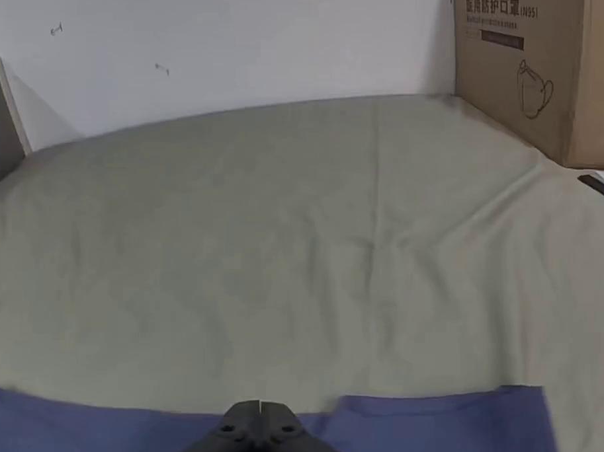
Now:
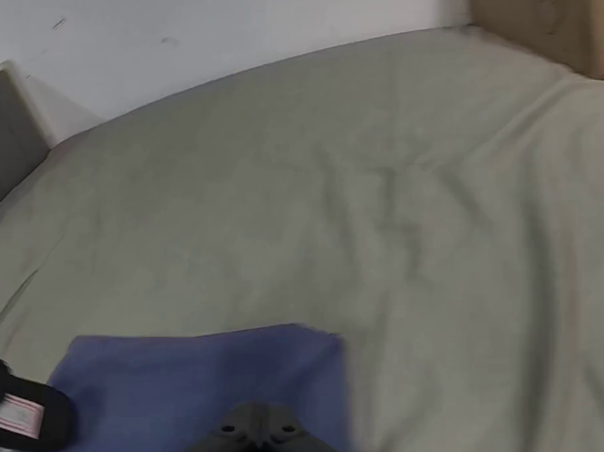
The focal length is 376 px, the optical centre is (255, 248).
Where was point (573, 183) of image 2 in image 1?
[536, 273]
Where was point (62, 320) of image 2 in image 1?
[37, 350]
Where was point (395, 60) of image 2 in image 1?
[379, 124]
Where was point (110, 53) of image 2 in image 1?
[101, 70]
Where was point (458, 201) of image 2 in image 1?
[430, 282]
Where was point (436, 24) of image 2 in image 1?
[421, 90]
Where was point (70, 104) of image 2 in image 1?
[52, 113]
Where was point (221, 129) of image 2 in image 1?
[205, 172]
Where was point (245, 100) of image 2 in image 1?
[229, 144]
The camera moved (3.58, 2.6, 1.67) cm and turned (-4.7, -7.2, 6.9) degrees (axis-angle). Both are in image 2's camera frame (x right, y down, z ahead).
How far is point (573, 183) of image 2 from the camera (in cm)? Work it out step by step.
In image 1: (536, 273)
Lens distortion: too large to triangulate
Depth by eye ≈ 27.9 cm
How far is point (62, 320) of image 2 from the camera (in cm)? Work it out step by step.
In image 1: (37, 350)
Lens distortion: too large to triangulate
Depth by eye ≈ 37.5 cm
